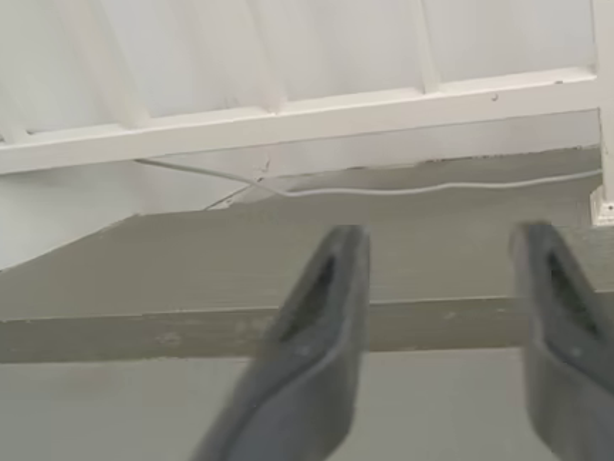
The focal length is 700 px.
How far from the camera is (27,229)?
110.2 centimetres

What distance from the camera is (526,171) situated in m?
0.931

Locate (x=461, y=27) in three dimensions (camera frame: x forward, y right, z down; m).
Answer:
(0.965, 0.220, -0.290)

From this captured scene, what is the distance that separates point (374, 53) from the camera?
40.31 inches

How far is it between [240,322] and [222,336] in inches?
1.54

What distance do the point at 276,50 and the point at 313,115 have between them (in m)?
0.287

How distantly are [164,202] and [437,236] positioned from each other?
19.29 inches

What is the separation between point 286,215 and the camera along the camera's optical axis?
40.19 inches

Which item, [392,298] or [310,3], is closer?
[392,298]

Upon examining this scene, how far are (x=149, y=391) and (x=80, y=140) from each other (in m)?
0.336

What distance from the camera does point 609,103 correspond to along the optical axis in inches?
27.74

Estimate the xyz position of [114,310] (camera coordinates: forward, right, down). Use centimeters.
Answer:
(92.8, -23.8, 10.1)

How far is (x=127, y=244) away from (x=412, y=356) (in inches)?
19.42

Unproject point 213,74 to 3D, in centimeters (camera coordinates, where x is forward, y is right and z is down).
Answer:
(112.5, -14.5, -24.6)

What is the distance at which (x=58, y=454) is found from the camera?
840mm

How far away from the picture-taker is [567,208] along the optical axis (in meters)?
0.821

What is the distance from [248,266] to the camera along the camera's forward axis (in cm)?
93.0

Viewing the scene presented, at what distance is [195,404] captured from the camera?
2.744 ft

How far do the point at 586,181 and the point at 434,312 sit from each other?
11.46 inches
